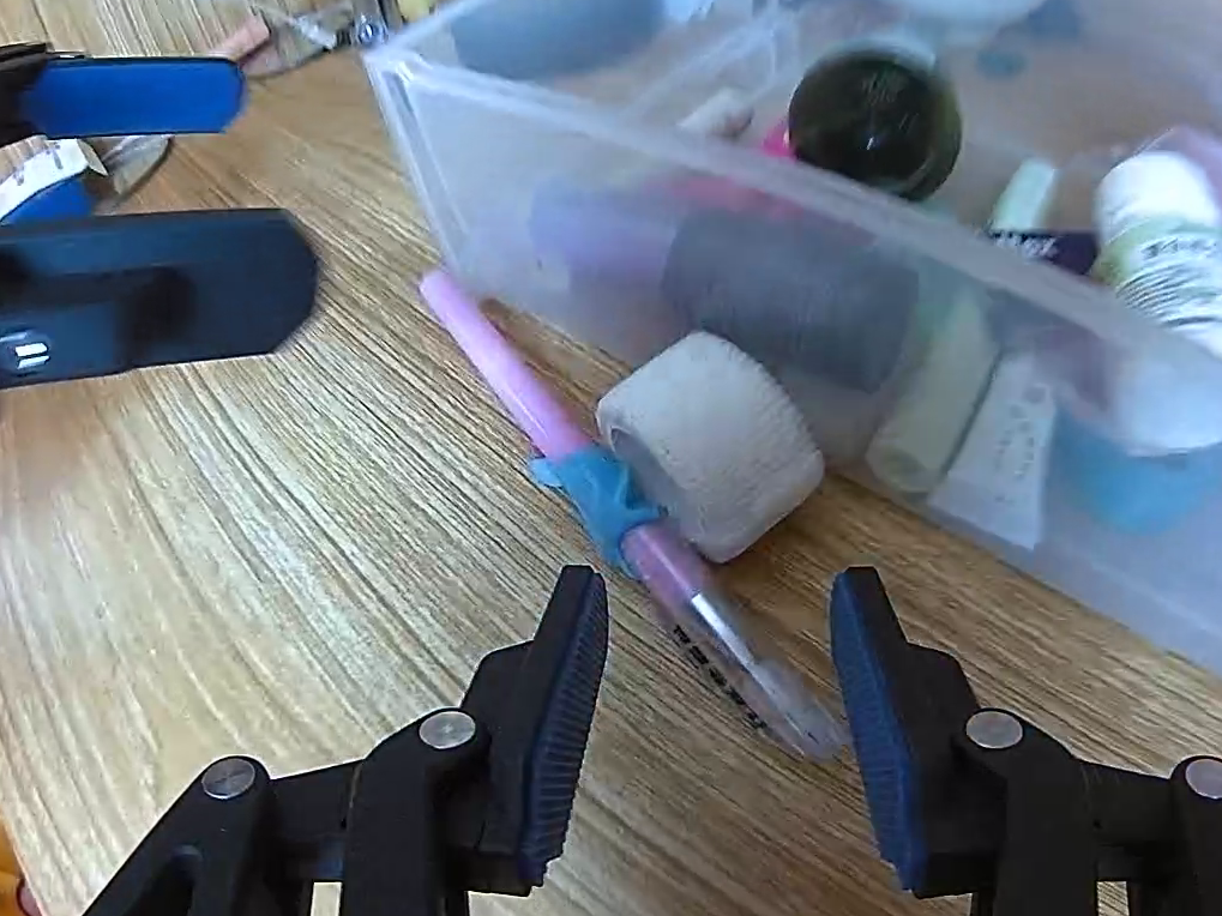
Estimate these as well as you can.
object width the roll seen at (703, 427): 1.2 inches
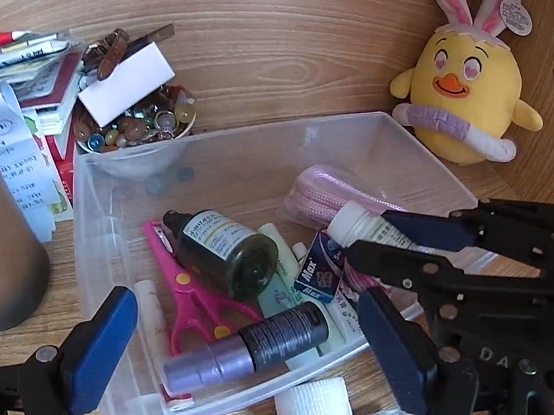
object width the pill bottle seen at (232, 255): 1.4 inches
